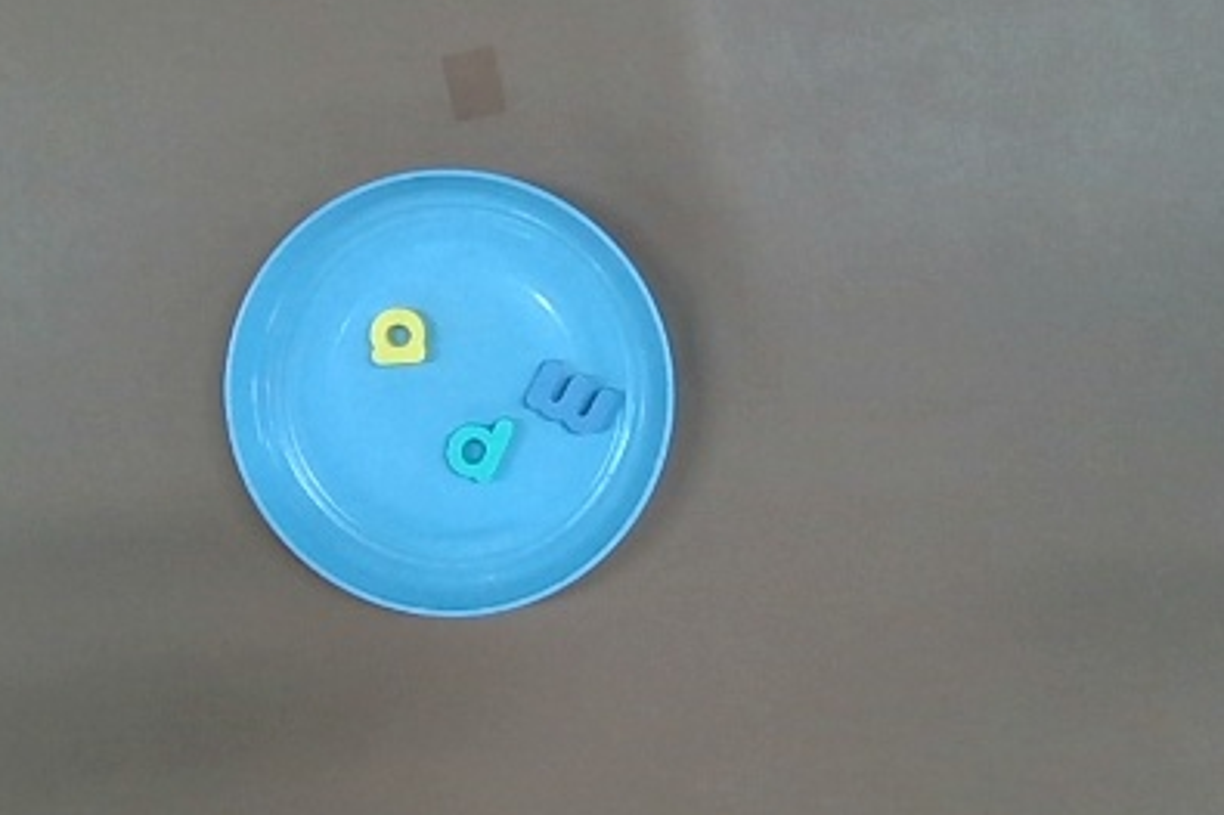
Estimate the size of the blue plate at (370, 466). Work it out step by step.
Actual span ≈ 19.8 cm
Edges: (450, 171), (450, 615)
Span in the image = 615 - 171 = 444 px
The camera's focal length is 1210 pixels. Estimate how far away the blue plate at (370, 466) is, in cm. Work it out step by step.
Depth = focal length * actual span / span in the image = 1210 * 19.8 / 444 = 54.0 cm
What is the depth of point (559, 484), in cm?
55.0
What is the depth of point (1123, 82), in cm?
52.7
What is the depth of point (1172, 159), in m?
0.530
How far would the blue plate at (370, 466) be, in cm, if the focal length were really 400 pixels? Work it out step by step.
Depth = focal length * actual span / span in the image = 400 * 19.8 / 444 = 17.8 cm
